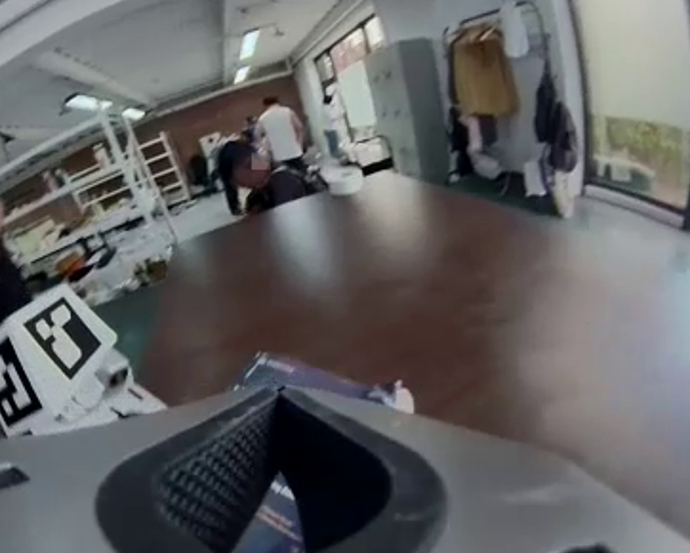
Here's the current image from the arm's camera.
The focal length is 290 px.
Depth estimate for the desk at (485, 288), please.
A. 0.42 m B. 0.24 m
A
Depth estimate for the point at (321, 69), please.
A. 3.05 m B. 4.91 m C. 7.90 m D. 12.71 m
B
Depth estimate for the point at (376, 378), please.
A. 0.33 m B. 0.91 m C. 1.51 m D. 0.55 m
A
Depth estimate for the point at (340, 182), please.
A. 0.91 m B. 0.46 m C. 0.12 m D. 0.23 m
A
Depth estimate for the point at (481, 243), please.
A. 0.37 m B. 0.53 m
B
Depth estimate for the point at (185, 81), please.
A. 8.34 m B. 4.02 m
B
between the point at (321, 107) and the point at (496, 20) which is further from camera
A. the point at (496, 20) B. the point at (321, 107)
B
